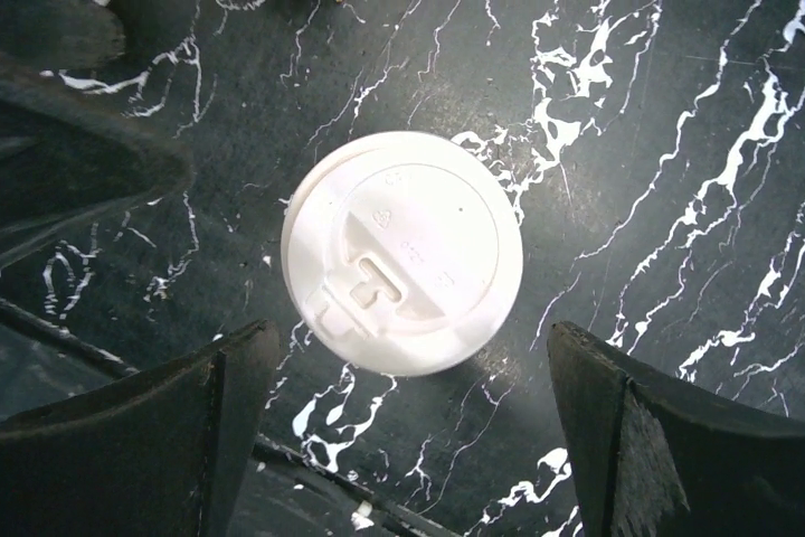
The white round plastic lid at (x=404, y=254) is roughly 3.5 inches across.
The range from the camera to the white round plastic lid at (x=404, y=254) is 6.7 inches.
